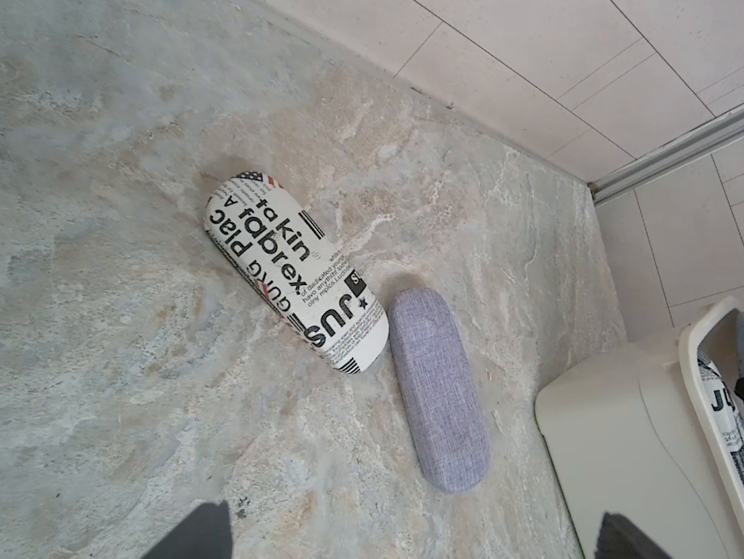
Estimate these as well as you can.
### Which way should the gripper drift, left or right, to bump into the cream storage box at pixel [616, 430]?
right

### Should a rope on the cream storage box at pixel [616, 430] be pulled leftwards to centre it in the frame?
yes

